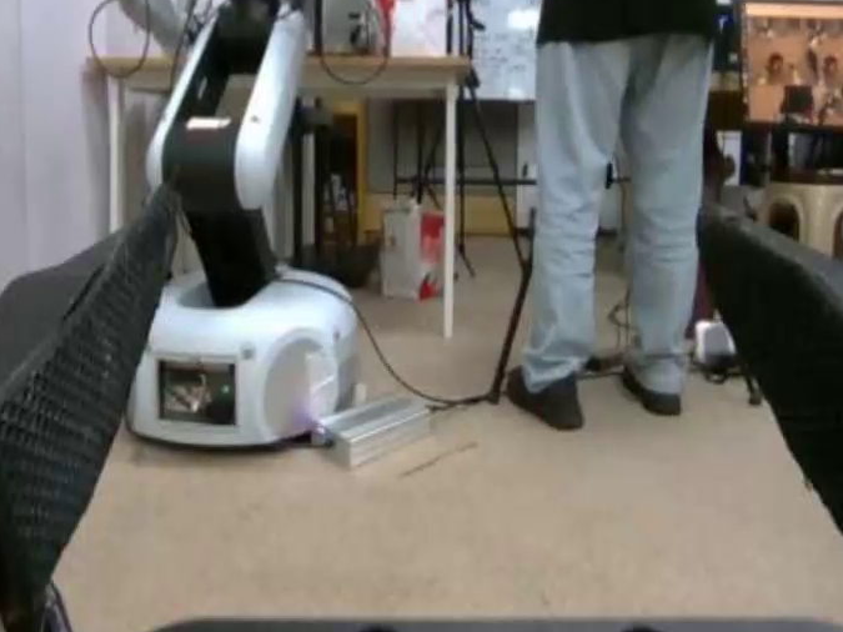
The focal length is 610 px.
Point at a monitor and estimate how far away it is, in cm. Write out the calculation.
Position in the image: (828, 66)
Edges: (826, 129), (830, 3)
Size in pixels = sqrt((830 - 826)^2 + (129 - 3)^2) = 126 px
Physical size ≈ 34.7 cm
Distance = focal length * physical size / size in pixels = 610 * 34.7 / 126 = 168.0 cm
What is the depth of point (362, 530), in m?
0.974
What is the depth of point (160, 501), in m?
1.044
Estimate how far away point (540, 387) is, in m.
1.323
